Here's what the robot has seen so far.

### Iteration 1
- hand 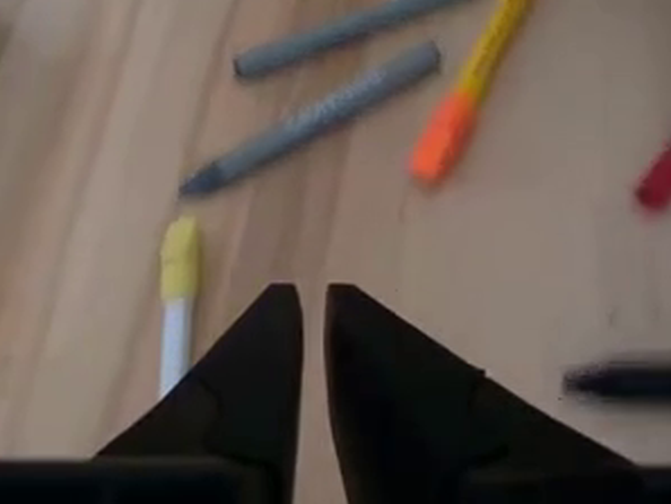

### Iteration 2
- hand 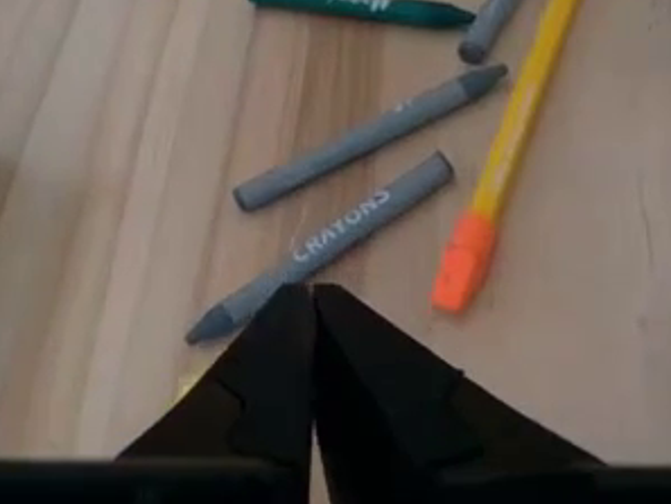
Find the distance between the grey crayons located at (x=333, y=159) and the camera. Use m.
0.219 m
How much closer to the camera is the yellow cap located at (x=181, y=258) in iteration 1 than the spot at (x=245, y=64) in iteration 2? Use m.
0.054 m
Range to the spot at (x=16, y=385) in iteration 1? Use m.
0.207 m
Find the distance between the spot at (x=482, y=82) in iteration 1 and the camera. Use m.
0.212 m
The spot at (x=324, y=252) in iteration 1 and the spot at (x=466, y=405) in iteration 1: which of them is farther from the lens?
the spot at (x=324, y=252) in iteration 1
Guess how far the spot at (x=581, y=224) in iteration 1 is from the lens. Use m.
0.193 m
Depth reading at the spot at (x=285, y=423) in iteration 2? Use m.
0.066 m
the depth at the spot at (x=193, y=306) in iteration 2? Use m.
0.215 m
